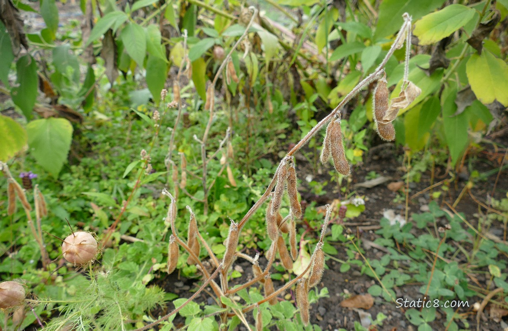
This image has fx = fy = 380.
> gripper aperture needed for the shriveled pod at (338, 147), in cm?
1.0cm.
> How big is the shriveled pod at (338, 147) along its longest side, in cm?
4.2cm.
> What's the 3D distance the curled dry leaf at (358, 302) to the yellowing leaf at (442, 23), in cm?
34.7cm.
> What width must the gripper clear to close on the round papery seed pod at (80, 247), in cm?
2.5cm.
